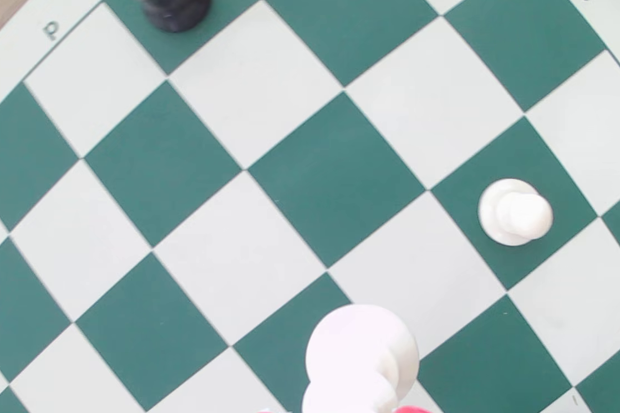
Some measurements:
the green square at (333,176) how wide
(in mm)
36 millimeters
